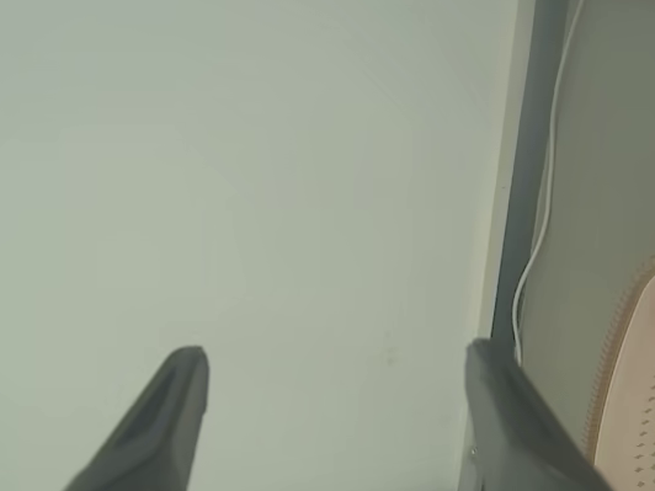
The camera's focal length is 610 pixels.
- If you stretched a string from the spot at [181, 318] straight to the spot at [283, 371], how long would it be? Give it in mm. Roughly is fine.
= 172
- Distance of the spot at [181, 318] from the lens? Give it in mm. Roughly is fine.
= 799
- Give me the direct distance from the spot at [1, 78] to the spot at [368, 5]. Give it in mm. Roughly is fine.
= 398
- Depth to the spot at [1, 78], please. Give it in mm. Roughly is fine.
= 642
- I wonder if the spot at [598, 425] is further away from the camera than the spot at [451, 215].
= no
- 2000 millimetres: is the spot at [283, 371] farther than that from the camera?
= no
